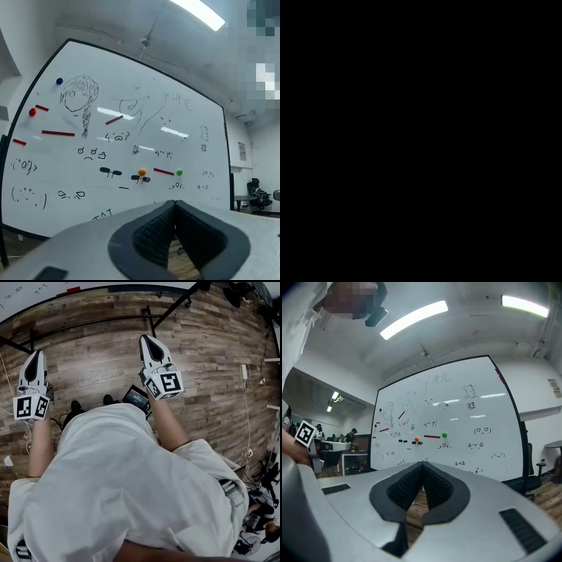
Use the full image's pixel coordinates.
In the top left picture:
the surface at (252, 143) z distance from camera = 8.4ft
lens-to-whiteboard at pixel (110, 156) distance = 1.5ft
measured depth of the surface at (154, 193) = 1.5ft
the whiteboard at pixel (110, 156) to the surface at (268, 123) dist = 13.8ft
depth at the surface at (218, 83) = 7.4ft
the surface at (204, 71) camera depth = 6.9ft
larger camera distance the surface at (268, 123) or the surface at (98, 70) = the surface at (268, 123)
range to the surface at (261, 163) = 7.1ft
